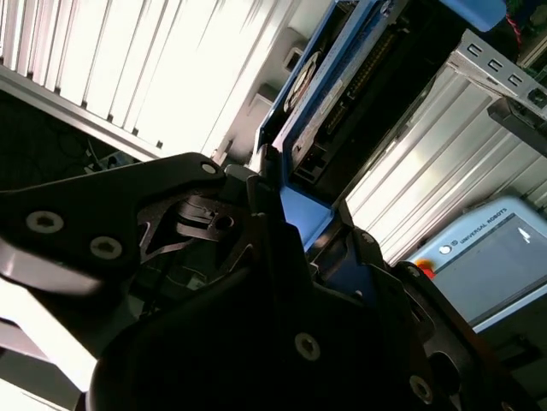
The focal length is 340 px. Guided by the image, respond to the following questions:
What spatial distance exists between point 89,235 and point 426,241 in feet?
1.92

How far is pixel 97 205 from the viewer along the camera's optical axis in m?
0.08

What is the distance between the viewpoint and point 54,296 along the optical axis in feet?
0.22

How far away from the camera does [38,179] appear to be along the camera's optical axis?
148.1cm

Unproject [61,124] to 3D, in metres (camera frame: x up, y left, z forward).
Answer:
(0.322, 0.857, 1.364)

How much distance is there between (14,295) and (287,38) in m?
0.42

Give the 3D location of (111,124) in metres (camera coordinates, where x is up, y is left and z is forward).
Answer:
(0.117, 0.238, 0.497)

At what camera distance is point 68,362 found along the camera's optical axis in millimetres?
66

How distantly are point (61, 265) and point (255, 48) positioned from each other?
0.42m

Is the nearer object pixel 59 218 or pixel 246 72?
pixel 59 218

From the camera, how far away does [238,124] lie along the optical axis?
47.9cm

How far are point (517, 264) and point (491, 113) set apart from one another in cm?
34.9

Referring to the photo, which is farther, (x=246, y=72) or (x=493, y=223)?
(x=493, y=223)

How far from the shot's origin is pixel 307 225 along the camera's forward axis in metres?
0.14

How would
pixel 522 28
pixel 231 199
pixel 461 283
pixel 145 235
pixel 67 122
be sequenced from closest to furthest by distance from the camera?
pixel 145 235, pixel 231 199, pixel 522 28, pixel 67 122, pixel 461 283

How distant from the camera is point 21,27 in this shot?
43.8 cm

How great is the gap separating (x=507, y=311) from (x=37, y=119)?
65.30 inches

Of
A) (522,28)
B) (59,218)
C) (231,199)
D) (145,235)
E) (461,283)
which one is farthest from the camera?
(461,283)

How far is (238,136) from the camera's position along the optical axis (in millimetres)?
488

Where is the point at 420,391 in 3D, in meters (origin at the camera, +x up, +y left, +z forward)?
(-0.040, -0.031, 0.071)

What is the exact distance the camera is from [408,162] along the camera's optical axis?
0.50 metres

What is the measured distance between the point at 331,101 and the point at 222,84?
363mm

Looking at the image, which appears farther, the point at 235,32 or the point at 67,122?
the point at 67,122
